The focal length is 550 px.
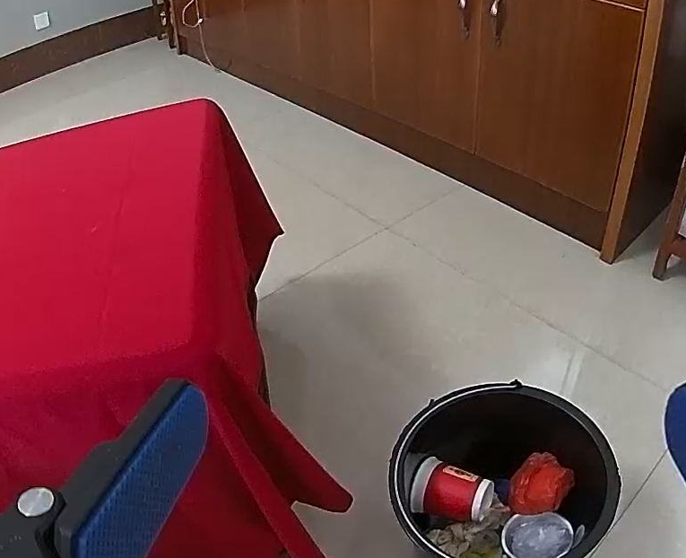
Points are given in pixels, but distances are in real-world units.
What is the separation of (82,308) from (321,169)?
1.161 metres

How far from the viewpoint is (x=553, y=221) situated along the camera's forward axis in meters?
1.240

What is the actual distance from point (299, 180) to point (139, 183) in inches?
36.12

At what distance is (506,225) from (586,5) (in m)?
0.564

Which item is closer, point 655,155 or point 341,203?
point 655,155

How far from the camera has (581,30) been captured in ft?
3.040

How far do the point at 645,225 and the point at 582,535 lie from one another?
911 millimetres

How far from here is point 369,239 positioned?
50.80 inches

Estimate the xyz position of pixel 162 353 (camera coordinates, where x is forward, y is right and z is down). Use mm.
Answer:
(415, -142, 60)

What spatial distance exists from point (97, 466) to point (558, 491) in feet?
2.031

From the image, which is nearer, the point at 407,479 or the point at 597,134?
the point at 407,479

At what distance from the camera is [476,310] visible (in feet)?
3.533

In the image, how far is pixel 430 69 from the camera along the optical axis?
1312mm

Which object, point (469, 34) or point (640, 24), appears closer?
point (640, 24)

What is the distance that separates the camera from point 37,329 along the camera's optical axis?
44.6 cm

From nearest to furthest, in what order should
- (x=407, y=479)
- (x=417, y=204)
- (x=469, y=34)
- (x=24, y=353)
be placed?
1. (x=24, y=353)
2. (x=407, y=479)
3. (x=469, y=34)
4. (x=417, y=204)

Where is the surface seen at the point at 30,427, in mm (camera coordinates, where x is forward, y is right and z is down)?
(422, -281, 135)

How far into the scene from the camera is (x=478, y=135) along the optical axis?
129.7 cm

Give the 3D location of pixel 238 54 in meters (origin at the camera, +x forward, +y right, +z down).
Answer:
(2.115, -0.457, -0.906)

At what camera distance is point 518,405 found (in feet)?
2.063

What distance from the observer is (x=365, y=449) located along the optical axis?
0.862 meters

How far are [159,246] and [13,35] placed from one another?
282.2 centimetres

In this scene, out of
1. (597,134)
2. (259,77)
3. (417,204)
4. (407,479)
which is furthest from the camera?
(259,77)
